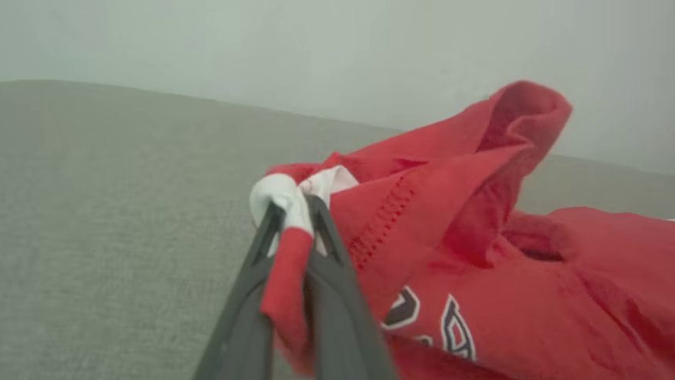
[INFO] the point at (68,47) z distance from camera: 49.9 centimeters
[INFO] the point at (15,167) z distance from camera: 23.5 centimeters
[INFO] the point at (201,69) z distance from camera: 53.6 centimeters
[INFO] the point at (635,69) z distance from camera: 60.2 centimeters
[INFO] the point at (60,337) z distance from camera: 15.2 centimeters
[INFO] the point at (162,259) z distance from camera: 19.6 centimeters
